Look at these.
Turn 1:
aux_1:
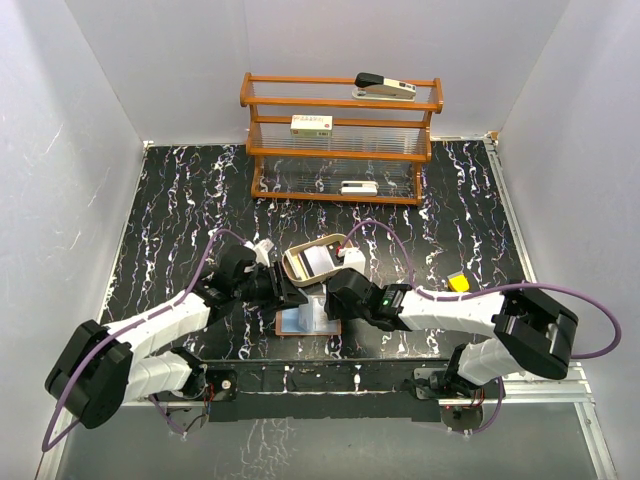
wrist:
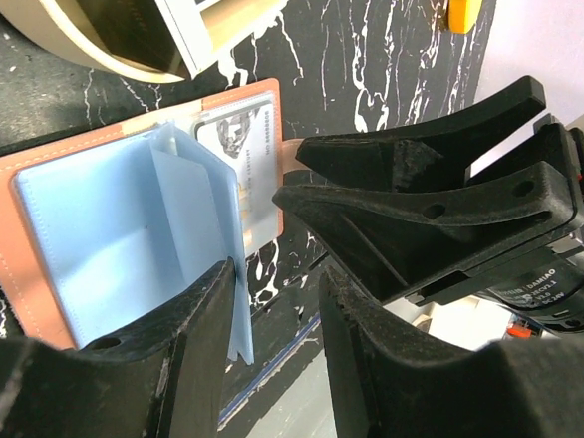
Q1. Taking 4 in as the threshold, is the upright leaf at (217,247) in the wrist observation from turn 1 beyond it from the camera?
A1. yep

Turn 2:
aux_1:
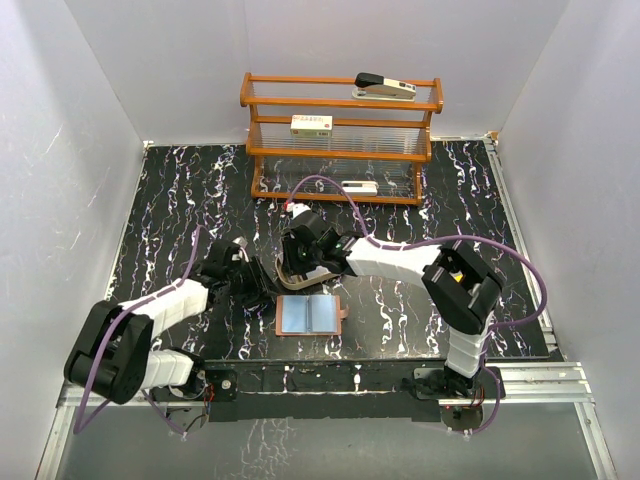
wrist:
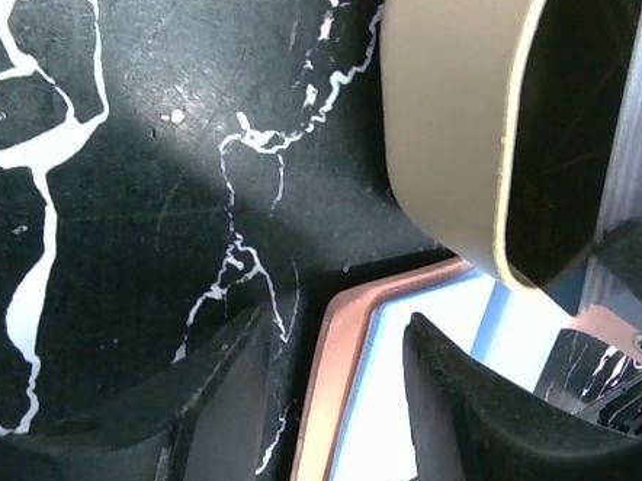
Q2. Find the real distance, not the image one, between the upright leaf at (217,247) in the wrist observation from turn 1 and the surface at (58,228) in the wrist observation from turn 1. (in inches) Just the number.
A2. 2.3

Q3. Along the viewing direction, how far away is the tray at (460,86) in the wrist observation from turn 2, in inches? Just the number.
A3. 4.2

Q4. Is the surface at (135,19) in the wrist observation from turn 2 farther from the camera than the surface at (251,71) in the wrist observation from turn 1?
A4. nope

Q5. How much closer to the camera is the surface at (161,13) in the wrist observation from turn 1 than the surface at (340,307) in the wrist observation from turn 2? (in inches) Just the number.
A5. 2.5

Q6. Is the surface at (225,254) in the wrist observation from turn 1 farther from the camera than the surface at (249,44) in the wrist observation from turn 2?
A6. yep

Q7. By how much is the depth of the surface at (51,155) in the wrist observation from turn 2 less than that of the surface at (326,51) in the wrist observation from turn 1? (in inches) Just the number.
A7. 6.1

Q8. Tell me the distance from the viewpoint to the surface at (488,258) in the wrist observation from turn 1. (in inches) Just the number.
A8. 6.4

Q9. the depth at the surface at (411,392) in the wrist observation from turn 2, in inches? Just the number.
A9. 4.8

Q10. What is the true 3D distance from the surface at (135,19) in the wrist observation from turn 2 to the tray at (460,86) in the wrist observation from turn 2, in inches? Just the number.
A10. 2.3

